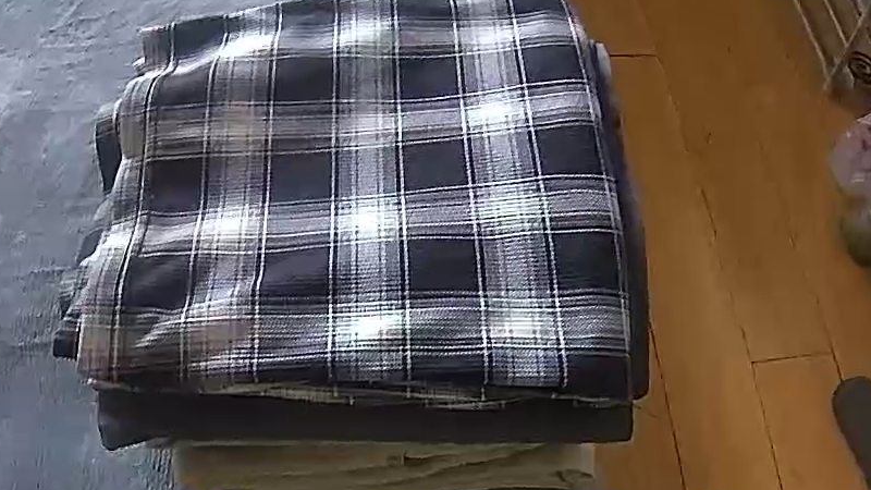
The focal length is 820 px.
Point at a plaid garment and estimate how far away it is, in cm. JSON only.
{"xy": [360, 195], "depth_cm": 36.7}
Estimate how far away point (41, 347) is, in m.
0.43
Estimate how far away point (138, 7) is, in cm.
55.1
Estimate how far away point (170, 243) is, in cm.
34.9
